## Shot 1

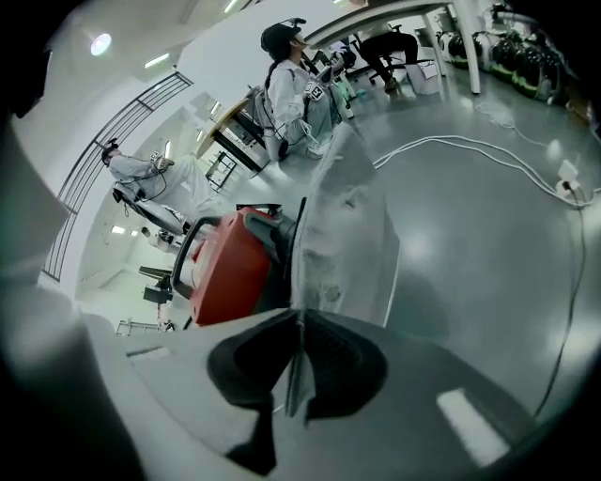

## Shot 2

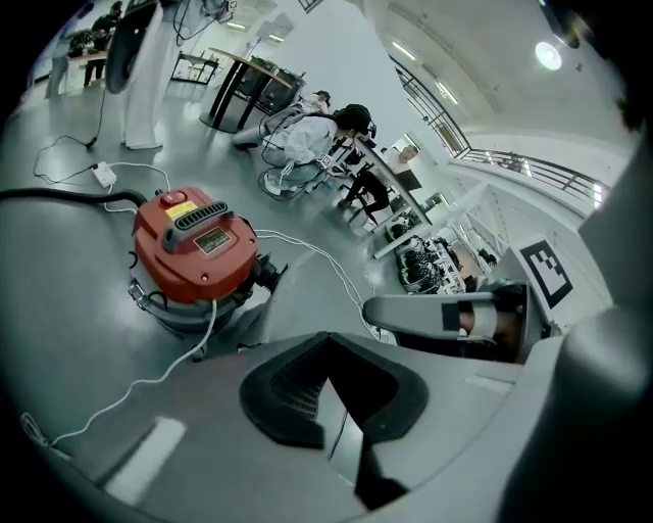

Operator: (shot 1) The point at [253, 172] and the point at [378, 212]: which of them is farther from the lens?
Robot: the point at [253, 172]
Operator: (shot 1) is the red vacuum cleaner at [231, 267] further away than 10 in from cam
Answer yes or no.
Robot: no
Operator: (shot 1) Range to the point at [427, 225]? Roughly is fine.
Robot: about 15 in
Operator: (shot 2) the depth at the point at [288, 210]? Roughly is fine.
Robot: about 46 in
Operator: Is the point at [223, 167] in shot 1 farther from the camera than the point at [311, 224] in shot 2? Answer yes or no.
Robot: yes
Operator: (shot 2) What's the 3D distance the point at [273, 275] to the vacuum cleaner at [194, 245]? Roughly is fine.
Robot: about 7 in
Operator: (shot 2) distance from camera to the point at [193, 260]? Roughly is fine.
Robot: about 8 in
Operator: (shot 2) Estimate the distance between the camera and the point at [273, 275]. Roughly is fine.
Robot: about 13 in
